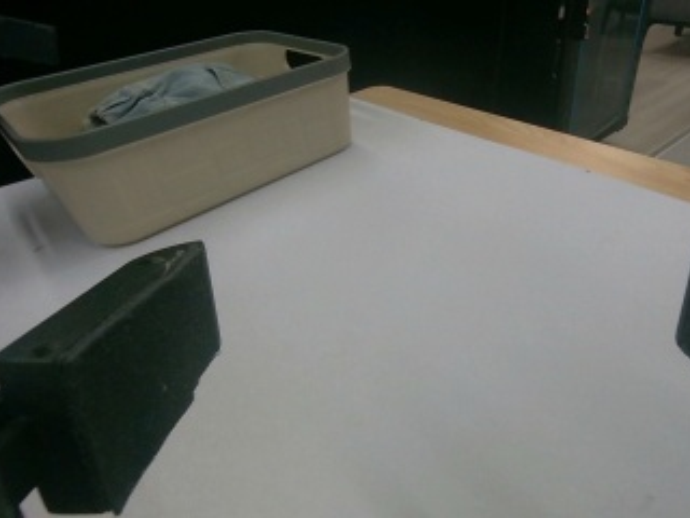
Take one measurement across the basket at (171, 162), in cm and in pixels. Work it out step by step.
Physical size ≈ 24.7 cm
Edges: (30, 172), (348, 101)
Size in pixels = √((348 - 30)² + (172 - 101)²) = 326 px
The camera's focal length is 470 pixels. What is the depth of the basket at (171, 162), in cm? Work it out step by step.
Depth = focal length · physical size / size in pixels = 470 · 24.7 / 326 = 35.6 cm
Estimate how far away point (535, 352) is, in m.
0.25
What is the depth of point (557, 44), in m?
1.43
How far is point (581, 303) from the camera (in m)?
0.27
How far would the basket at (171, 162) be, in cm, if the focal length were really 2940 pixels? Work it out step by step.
Depth = focal length · physical size / size in pixels = 2940 · 24.7 / 326 = 222.8 cm
